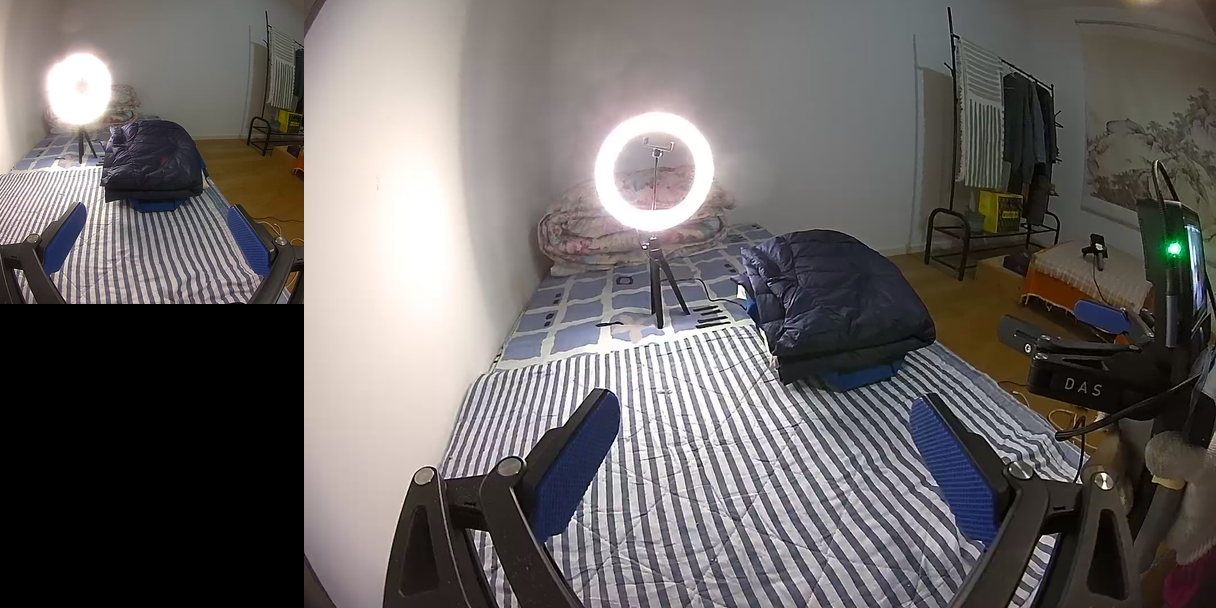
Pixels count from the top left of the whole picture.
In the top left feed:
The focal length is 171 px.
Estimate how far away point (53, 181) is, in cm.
58.9
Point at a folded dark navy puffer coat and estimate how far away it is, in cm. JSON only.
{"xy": [154, 163], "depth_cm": 47.9}
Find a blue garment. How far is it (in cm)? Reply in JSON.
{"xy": [156, 206], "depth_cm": 47.0}
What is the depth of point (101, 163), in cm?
73.9
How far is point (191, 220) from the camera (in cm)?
44.3
